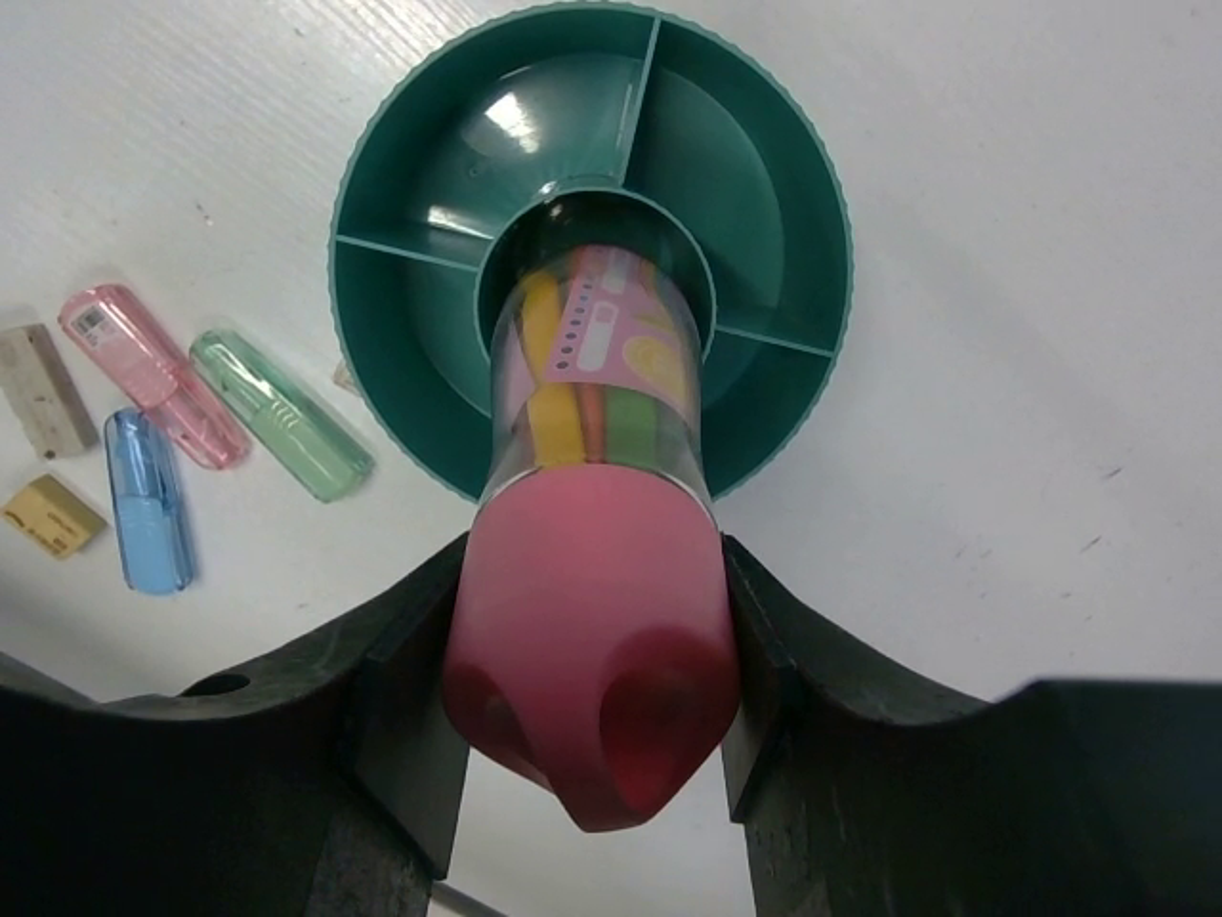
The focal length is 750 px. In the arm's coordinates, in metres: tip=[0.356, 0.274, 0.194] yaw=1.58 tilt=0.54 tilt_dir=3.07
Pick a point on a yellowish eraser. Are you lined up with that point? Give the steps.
Yellowish eraser: at (44, 507)
Where the gripper would land: (598, 549)
Error right in the image ≈ -0.235 m
Error up in the image ≈ -0.058 m, after correcting for the viewing angle (in raw pixels, the point is above the landing spot)
Image right, in the arm's axes = (cos(yaw), sin(yaw)) = (cos(1.58), sin(1.58)) = (-0.009, 1.000)
Image up, in the arm's axes = (-sin(yaw), cos(yaw)) = (-1.000, -0.009)
Move = error right · image right + error up · image up = -0.235 · (-0.009, 1.000) + (-0.058) · (-1.000, -0.009) = (0.060, -0.234) m
New position = tip + move = (0.356, 0.274) + (0.060, -0.234) = (0.416, 0.040) m
Distance to move = √(0.060² + (-0.234)²) = 0.242 m
Lined up (within 0.02 m)? 0.242 ≥ 0.02, so no
